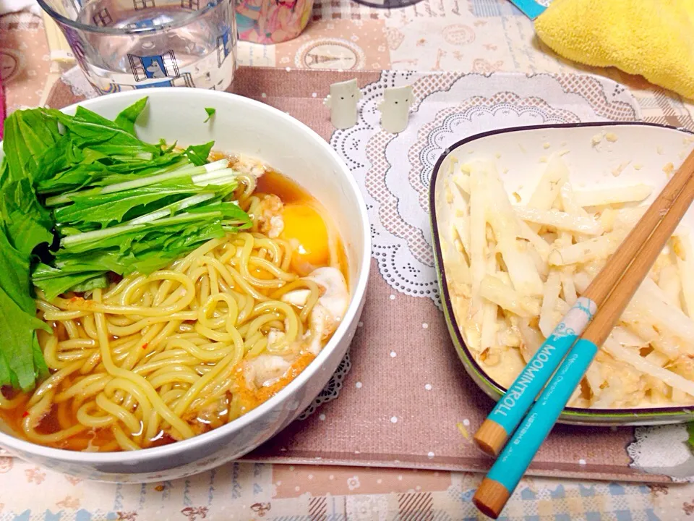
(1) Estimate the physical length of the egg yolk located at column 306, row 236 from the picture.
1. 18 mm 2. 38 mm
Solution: 2. 38 mm
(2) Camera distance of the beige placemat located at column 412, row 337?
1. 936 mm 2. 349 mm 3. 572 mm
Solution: 2. 349 mm
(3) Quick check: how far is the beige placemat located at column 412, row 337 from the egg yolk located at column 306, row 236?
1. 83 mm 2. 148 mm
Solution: 1. 83 mm
